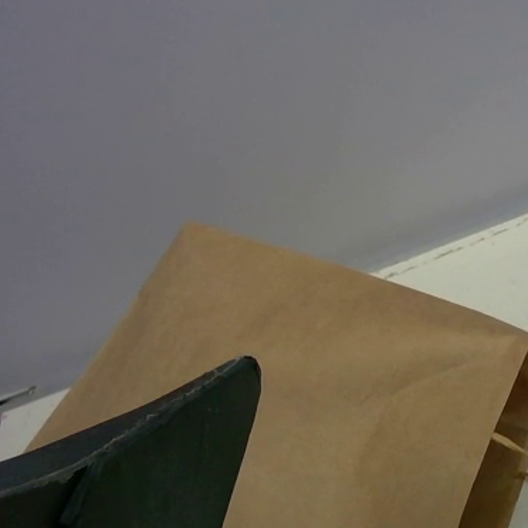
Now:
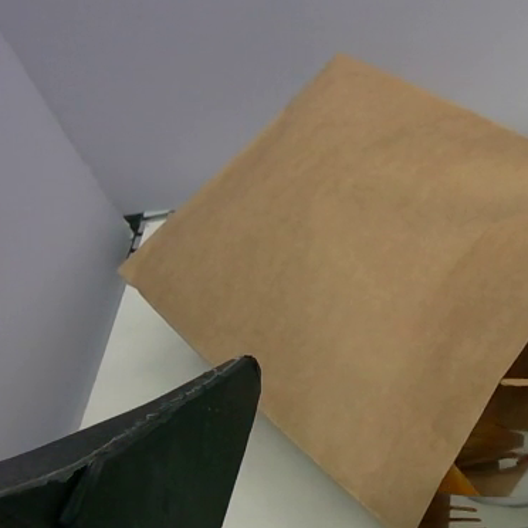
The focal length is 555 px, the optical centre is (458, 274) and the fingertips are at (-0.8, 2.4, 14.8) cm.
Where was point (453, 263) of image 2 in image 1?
[361, 448]
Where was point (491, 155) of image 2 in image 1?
[374, 319]
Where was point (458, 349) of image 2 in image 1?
out of view
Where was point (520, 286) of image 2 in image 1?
[435, 464]
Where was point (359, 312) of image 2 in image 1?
out of view
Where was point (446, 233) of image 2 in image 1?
[346, 416]
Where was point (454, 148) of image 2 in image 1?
[334, 318]
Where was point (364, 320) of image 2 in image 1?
out of view
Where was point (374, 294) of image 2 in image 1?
[284, 502]
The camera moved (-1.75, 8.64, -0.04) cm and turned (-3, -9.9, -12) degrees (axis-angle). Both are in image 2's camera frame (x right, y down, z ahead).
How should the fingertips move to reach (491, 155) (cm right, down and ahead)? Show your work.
Match in image 1: (374, 319)
Lens distortion: small
Without the rotation = (374, 319) rotated by (3, 9.9, 12) degrees = (466, 281)
Disparity in y = 281 - 155 = 126 px
Pixels from centre = 281 - 274 = 7 px
Depth = (focal length × move down - pixels from centre × move ahead) / disparity = (555 × 8.64 - 7 × (-0.04)) / 126 = (4795.2 - (-0.28)) / 126 = 4795.48 / 126 = 38.1 cm
Right of the camera = (x - centre x) × depth / focal length = (491 - 458) × 38.1 / 555 = 2.3 cm
Down from the camera = (y - centre y) × depth / focal length = (155 - 274) × 38.1 / 555 = -8.2 cm
Offset = (right, down, depth) - fingertips = (2.3, -8.2, 38.1) - (-0.8, 2.4, 14.8) = (3.1, -10.6, 23.3) cm
Would closing now pinch that exact spot? no
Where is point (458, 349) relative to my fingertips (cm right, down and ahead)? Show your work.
Match in image 1: out of view, so can't triangulate
Estimated depth ≈ 30.1 cm
Right of the camera = (x - centre x) × depth / focal length = (458 - 458) × 30.1 / 555 = 0.0 cm
Down from the camera = (y - centre y) × depth / focal length = (349 - 274) × 30.1 / 555 = 4.1 cm
Offset = (right, down, depth) - fingertips = (0.0, 4.1, 30.1) - (-0.8, 2.4, 14.8) = (0.8, 1.7, 15.3) cm
Would closing now pinch that exact spot? no
